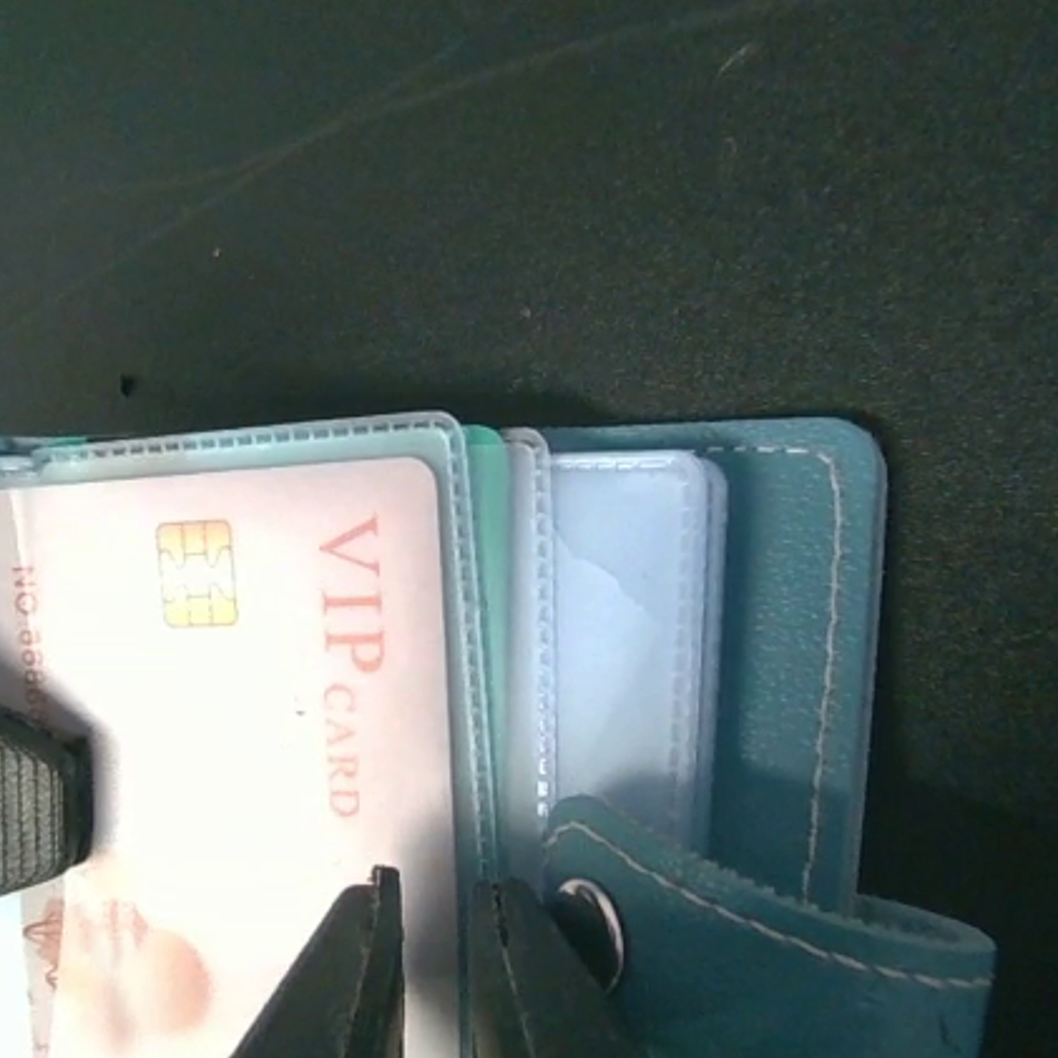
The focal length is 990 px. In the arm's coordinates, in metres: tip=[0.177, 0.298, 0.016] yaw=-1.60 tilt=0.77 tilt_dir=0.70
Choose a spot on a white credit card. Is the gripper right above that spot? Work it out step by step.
White credit card: pixel (247, 745)
Going straight down, the gripper lands at: (438, 935)
Error right in the image: about -0.020 m
Error up in the image: about 0.017 m
Image right, in the arm's axes = (cos(yaw), sin(yaw)) = (cos(-1.60), sin(-1.60)) = (-0.029, -1.000)
Image up, in the arm's axes = (-sin(yaw), cos(yaw)) = (1.000, -0.029)
Move = error right * image right + error up * image up = -0.020 * (-0.029, -1.000) + 0.017 * (1.000, -0.029) = (0.018, 0.020) m
Goal = tip + move = (0.177, 0.298) + (0.018, 0.020) = (0.195, 0.318) m
Length of the move = sqrt(0.018^2 + 0.020^2) = 0.027 m
Lined up (within 0.02 m)? 0.027 >= 0.02, so no
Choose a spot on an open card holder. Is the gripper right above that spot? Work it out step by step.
Open card holder: pixel (785, 642)
Going straight down, the gripper lands at: (438, 935)
Error right in the image: about 0.031 m
Error up in the image: about 0.028 m
Image right, in the arm's axes = (cos(yaw), sin(yaw)) = (cos(-1.60), sin(-1.60)) = (-0.029, -1.000)
Image up, in the arm's axes = (-sin(yaw), cos(yaw)) = (1.000, -0.029)
Move = error right * image right + error up * image up = 0.031 * (-0.029, -1.000) + 0.028 * (1.000, -0.029) = (0.027, -0.032) m
Goal = tip + move = (0.177, 0.298) + (0.027, -0.032) = (0.204, 0.266) m
Length of the move = sqrt(0.027^2 + (-0.032)^2) = 0.042 m
Lined up (within 0.02 m)? 0.042 >= 0.02, so no
